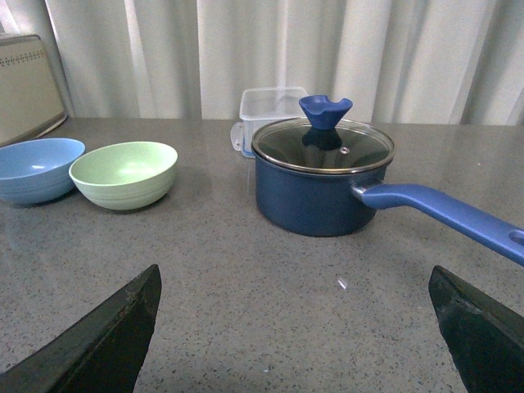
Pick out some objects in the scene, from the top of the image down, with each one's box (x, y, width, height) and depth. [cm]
- white curtain: [0, 0, 524, 124]; 68.5 cm
- clear plastic container: [230, 87, 77, 70]; 74.0 cm
- blue saucepan: [252, 96, 272, 170]; 33.5 cm
- light blue bowl: [0, 138, 85, 66]; 50.9 cm
- light green bowl: [69, 142, 109, 68]; 49.2 cm

